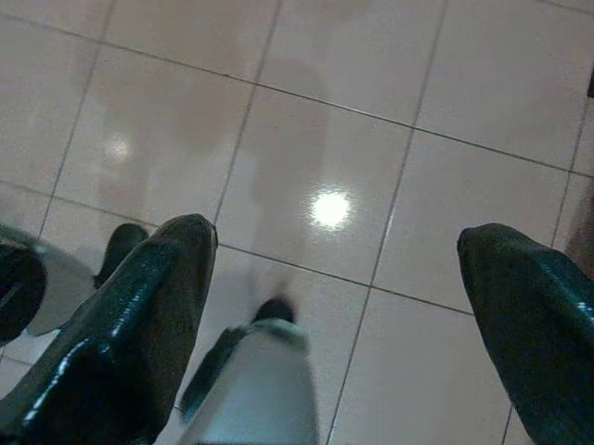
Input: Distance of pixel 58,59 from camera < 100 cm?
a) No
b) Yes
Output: b
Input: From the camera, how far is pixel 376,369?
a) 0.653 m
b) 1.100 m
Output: a
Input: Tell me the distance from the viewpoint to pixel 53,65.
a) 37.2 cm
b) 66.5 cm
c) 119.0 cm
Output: b
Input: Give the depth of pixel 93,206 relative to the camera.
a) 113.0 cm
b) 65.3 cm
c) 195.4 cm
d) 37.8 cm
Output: b
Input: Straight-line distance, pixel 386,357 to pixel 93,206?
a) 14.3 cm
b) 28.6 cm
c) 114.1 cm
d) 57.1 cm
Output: d
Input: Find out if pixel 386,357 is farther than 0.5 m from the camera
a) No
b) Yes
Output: b
